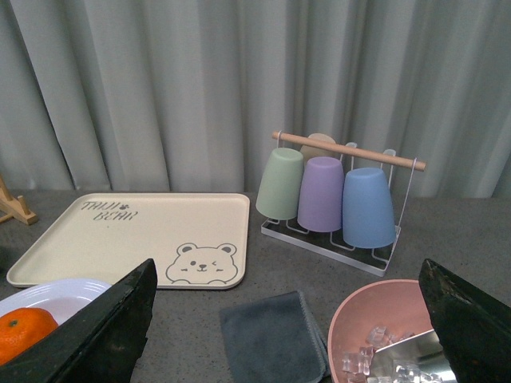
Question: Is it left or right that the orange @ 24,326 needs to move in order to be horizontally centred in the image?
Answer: right

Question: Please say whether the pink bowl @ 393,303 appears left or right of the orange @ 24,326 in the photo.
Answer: right

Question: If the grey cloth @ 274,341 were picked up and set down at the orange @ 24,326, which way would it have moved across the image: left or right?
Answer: left

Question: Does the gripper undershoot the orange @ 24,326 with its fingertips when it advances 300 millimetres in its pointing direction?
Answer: No

